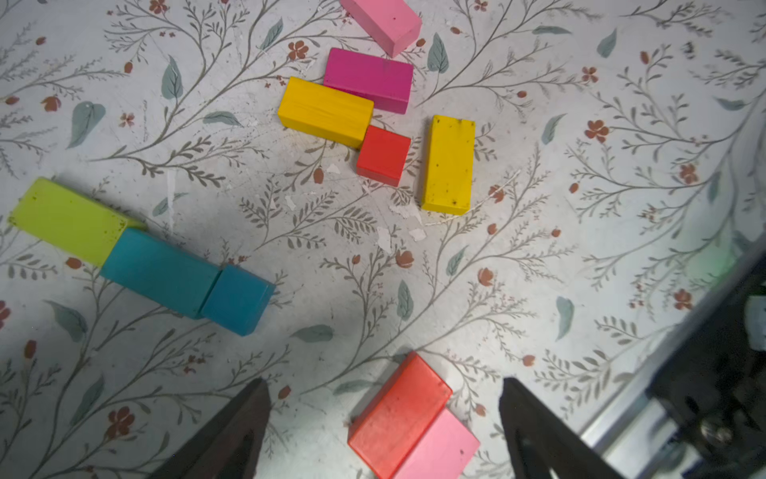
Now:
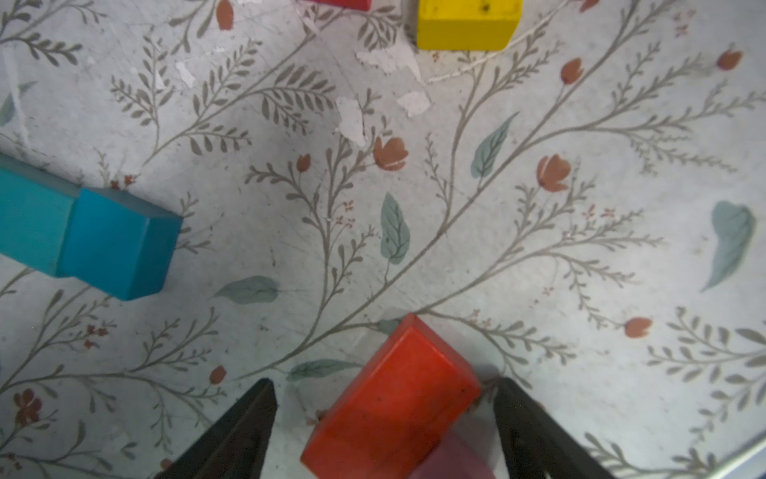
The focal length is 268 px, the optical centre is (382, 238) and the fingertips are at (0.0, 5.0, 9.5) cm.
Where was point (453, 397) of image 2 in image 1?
[439, 397]
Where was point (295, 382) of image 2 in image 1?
[338, 396]
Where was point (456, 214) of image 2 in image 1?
[438, 294]
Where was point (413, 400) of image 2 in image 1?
[417, 399]
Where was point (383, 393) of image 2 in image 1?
[400, 395]
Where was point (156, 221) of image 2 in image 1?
[268, 287]
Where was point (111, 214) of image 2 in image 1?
[243, 281]
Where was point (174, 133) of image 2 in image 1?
[278, 234]
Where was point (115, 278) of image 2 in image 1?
[237, 321]
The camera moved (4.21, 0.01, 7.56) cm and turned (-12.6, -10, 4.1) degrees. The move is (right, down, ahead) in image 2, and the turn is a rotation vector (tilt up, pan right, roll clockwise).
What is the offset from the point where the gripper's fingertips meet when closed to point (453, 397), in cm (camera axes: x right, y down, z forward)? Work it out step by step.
Same point in image 1: (439, 397)
Lens distortion: small, but non-square pixels can throw off triangulation
Depth by eye: about 8.6 cm
Right of the camera: about 2.3 cm
Down from the camera: about 4.7 cm
From the fingertips = (right, down, depth) - fingertips = (2.3, 4.7, 8.6) - (0.0, 5.0, 9.5) = (2.3, -0.3, -0.9) cm
Would the fingertips close on that exact spot? maybe
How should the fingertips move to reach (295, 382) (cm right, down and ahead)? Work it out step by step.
Same point in image 1: (338, 396)
Lens distortion: small
Corrected for the turn = (338, 396) rotated by (12.6, 10, -4.1) degrees = (395, 324)
Disparity in x = 395 - 295 = 100 px
Pixels from centre = 395 - 382 = 13 px
Depth = (focal length * move right - pixels from centre * move ahead) / disparity = (268 * 4.21 - 13 * 7.56) / 100 = (1128.28 - 98.28) / 100 = 1030 / 100 = 10.3 cm
Right of the camera: about -3.3 cm
Down from the camera: about 5.2 cm
From the fingertips = (right, down, depth) - fingertips = (-3.3, 5.2, 10.3) - (0.0, 5.0, 9.5) = (-3.3, 0.2, 0.8) cm
Would the fingertips close on that exact spot? maybe
